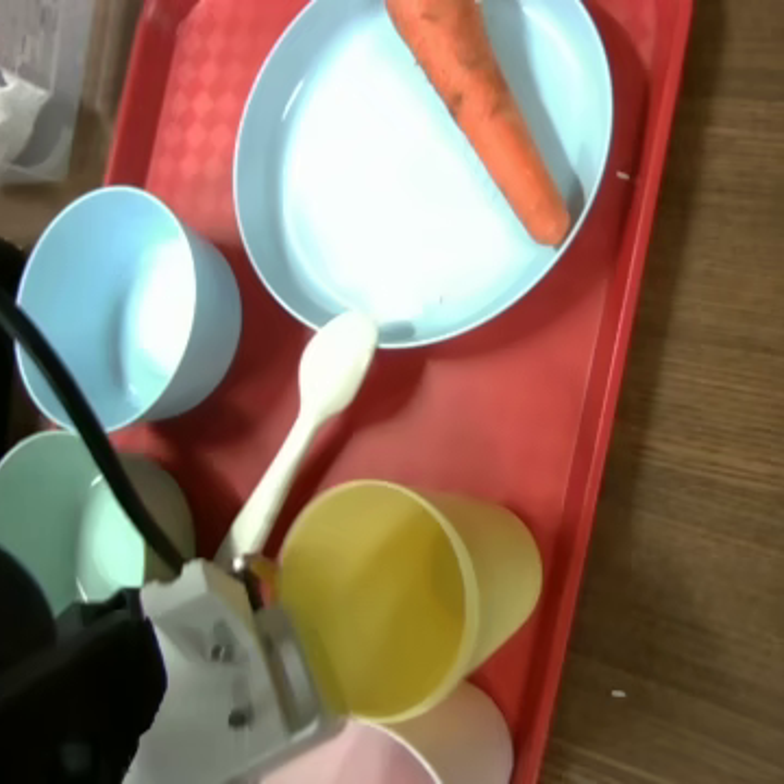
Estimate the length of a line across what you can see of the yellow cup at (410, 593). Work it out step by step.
True size ≈ 7.5 cm
Edge pixels: (321, 496), (477, 666)
Size in pixels = √((477 − 321)² + (666 − 496)²) = 231 px
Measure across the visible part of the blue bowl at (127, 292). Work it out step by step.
True size ≈ 11.6 cm
Edge pixels: (70, 207), (202, 397)
Size in pixels = √((202 − 70)² + (397 − 207)²) = 231 px
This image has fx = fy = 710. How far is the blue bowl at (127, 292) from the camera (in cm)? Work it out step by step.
Distance from the camera = focal length × true size / size in pixels = 710 × 11.6 / 231 = 35.7 cm
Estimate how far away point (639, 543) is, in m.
0.281
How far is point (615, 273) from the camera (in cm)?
29.0
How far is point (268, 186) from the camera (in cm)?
35.4
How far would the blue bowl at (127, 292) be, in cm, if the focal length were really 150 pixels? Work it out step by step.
Distance from the camera = focal length × true size / size in pixels = 150 × 11.6 / 231 = 7.5 cm
